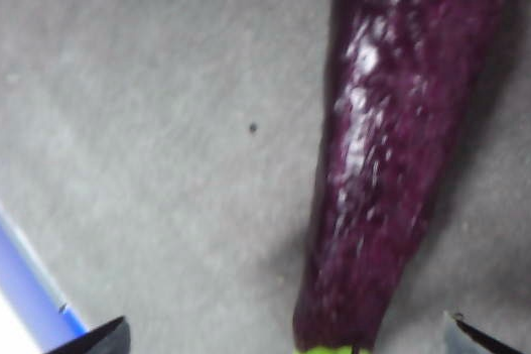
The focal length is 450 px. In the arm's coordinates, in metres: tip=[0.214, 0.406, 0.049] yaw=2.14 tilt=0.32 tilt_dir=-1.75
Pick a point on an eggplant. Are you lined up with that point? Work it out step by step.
Eggplant: pixel (406, 57)
Where the gripper would land: (299, 318)
Offset right in the picture ≈ 0.029 m
Offset up in the picture ≈ 0.074 m
Picture right, in the arm's axes = (cos(yaw), sin(yaw)) = (cos(2.14), sin(2.14)) = (-0.539, 0.842)
Picture up, in the arm's axes = (-sin(yaw), cos(yaw)) = (-0.842, -0.539)
Move = offset right × picture right + offset up × picture up = 0.029 × (-0.539, 0.842) + 0.074 × (-0.842, -0.539) = (-0.078, -0.015) m
New position = tip + move = (0.214, 0.406) + (-0.078, -0.015) = (0.136, 0.391) m
Length of the move = √((-0.078)² + (-0.015)²) = 0.079 m
Lined up (within 0.02 m)? 0.079 ≥ 0.02, so no
